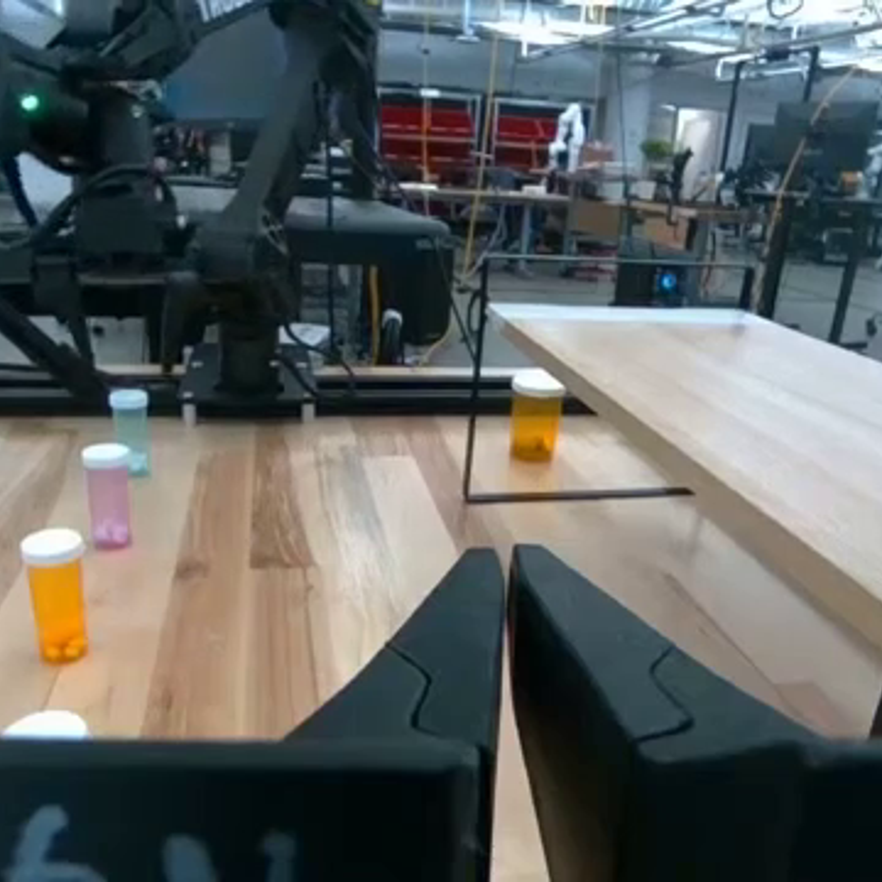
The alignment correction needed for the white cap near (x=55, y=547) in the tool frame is 18.6 cm to the left and 11.7 cm down.
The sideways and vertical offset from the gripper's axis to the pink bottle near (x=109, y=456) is 20.3 cm to the left and 11.6 cm down.
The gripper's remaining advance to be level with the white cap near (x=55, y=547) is 23.0 cm.
